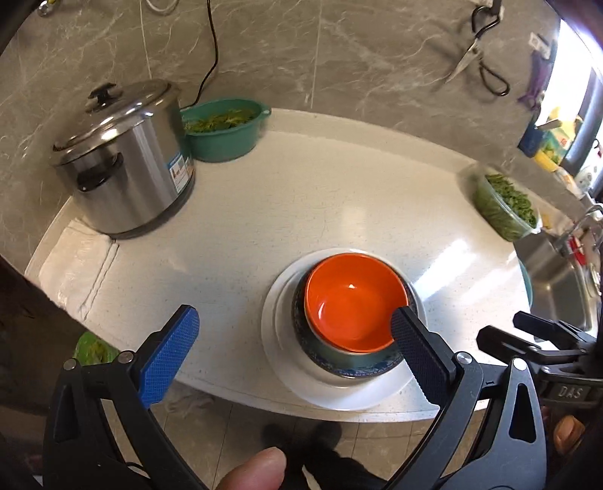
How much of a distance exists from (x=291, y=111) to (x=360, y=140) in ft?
0.594

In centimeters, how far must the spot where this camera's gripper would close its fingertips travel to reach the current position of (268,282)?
16.8

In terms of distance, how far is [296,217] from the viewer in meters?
0.361

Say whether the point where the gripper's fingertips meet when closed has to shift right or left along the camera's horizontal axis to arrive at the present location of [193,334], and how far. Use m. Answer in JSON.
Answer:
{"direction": "left", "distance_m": 0.047}

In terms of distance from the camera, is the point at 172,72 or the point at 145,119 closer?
the point at 145,119

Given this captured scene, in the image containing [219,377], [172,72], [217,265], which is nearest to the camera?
[219,377]

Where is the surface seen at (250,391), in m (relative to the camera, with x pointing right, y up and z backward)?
(-0.048, -0.160, -0.214)

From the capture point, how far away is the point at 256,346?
0.246 metres

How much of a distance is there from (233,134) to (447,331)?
0.489 meters

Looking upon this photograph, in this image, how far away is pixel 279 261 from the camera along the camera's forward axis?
1.031 feet

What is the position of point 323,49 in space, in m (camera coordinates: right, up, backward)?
(0.062, 0.410, -0.363)

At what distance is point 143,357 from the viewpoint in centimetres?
6.1

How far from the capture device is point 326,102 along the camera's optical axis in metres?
0.467

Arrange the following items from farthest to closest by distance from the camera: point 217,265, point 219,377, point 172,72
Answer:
point 172,72 > point 217,265 > point 219,377

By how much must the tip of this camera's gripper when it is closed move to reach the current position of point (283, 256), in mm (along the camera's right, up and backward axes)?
(-14, 18, -189)

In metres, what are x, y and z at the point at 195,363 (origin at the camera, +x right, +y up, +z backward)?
(-0.112, -0.135, -0.224)

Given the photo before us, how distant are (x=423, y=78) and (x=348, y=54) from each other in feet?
0.556

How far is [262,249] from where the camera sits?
322 mm

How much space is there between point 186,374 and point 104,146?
0.985ft

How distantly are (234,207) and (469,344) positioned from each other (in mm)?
431

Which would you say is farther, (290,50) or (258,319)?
(290,50)

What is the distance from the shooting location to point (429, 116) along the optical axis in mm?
416

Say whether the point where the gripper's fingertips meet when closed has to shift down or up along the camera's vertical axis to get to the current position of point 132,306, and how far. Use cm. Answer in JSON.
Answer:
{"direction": "down", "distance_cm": 4.8}

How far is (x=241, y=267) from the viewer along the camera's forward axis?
0.303 m

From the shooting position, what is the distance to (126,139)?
0.225m

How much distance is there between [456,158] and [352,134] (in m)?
0.282
